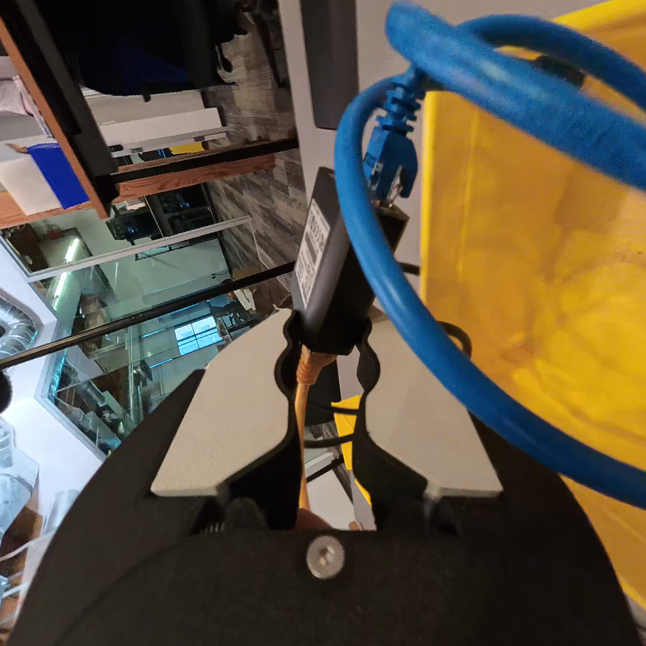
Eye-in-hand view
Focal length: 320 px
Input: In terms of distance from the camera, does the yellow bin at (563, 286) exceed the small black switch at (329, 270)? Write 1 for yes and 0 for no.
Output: 1
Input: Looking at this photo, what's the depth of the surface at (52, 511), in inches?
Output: 118.6 in
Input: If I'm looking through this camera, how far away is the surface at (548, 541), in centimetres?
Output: 5.2 cm
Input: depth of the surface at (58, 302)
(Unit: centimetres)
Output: 385.8 cm
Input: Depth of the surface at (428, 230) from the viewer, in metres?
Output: 0.174 m
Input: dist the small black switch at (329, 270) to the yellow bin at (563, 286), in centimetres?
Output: 20.4 cm
